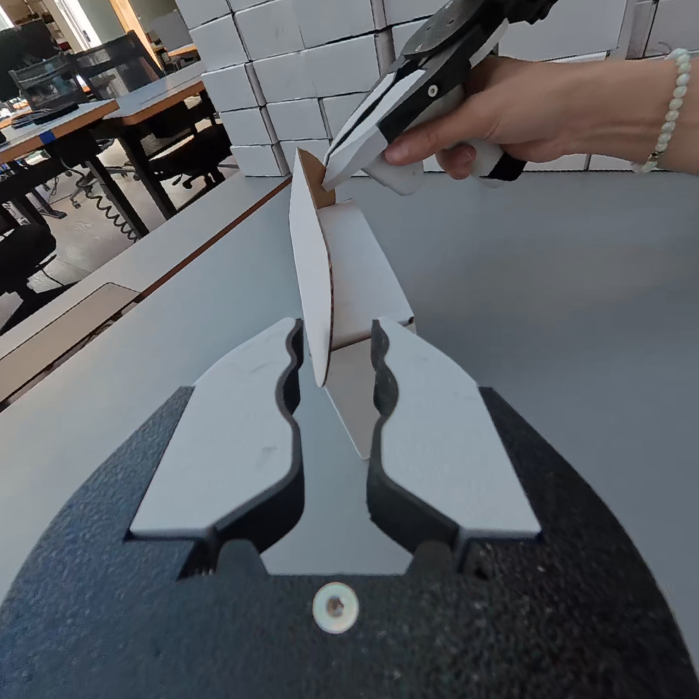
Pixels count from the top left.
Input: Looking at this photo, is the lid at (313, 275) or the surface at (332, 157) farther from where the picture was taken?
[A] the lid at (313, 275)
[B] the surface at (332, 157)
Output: [B] the surface at (332, 157)
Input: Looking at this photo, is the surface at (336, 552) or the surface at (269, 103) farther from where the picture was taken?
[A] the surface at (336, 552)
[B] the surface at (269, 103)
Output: [B] the surface at (269, 103)
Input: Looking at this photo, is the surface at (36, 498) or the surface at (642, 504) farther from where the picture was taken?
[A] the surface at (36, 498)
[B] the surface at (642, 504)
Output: [A] the surface at (36, 498)
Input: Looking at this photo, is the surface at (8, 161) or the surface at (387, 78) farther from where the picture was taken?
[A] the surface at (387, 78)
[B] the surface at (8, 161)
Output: [B] the surface at (8, 161)
